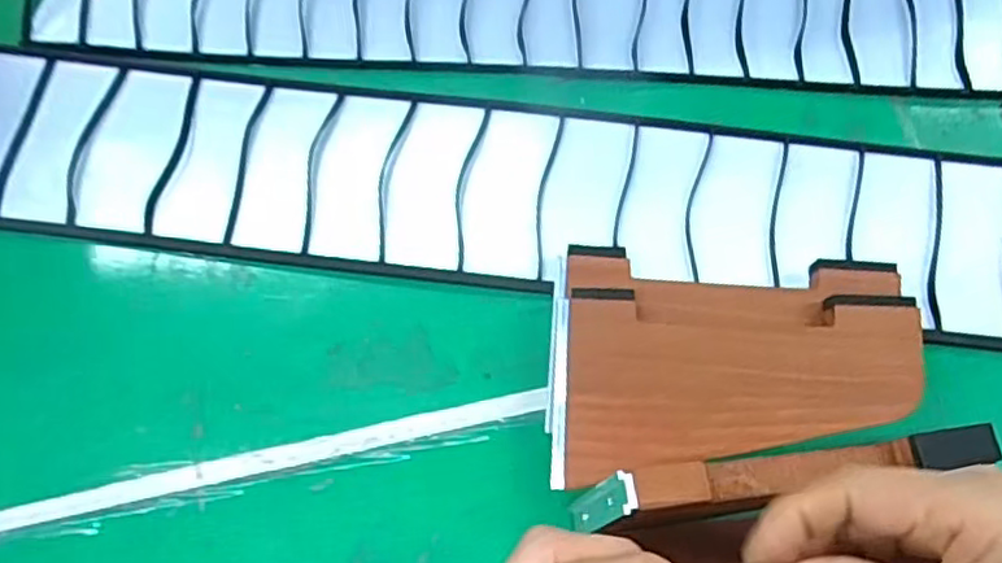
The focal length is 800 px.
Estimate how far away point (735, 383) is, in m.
0.331
